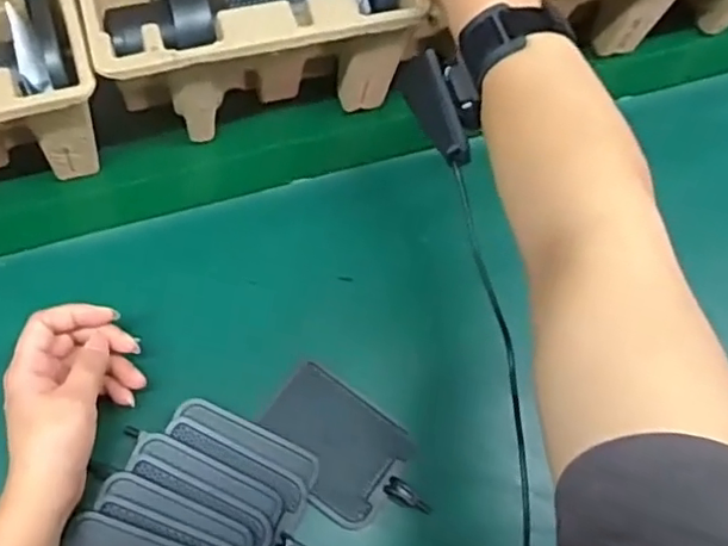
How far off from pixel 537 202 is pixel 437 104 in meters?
0.106

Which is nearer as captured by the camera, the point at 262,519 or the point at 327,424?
the point at 262,519

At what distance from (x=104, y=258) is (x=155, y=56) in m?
0.140

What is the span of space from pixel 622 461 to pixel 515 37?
9.62 inches

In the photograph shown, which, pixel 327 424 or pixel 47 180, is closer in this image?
pixel 327 424

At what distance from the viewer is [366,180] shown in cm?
52.2

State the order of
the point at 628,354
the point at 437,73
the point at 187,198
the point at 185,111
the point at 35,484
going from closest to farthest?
the point at 628,354 < the point at 35,484 < the point at 437,73 < the point at 185,111 < the point at 187,198

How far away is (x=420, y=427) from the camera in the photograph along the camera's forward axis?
0.517m

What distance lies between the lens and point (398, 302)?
20.62 inches

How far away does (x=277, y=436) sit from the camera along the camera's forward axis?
451mm

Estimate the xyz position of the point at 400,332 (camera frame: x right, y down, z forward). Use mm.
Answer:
(25, 43, 523)

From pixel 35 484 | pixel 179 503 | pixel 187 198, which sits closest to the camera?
pixel 35 484

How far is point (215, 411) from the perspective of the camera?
1.466 ft

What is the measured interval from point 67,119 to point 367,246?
224mm

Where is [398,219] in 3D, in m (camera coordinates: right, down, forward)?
(0.023, -0.038, 0.526)

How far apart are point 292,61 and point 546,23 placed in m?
0.199

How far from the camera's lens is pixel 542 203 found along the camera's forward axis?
39.4 centimetres

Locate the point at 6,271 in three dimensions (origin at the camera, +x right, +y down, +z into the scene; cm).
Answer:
(-25.3, -0.2, 47.8)

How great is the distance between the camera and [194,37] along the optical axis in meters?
0.482

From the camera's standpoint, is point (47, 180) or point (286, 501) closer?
point (286, 501)

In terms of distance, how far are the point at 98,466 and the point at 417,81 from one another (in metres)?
0.319

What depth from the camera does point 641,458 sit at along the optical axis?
11.66 inches

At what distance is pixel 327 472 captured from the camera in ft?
1.511
